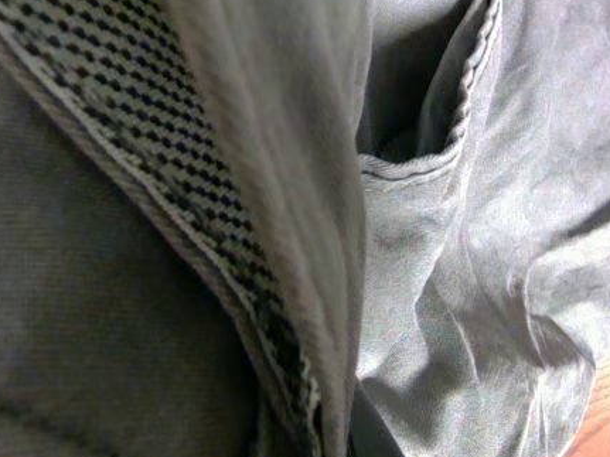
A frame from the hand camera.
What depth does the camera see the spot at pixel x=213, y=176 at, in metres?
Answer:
0.082 metres
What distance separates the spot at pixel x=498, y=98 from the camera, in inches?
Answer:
8.8 inches
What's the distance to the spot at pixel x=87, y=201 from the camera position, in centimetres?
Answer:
7.5 centimetres
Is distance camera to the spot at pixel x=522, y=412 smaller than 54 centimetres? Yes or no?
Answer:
Yes
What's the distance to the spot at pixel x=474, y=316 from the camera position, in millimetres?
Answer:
258 millimetres
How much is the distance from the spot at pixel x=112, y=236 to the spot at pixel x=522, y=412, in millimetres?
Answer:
275 millimetres
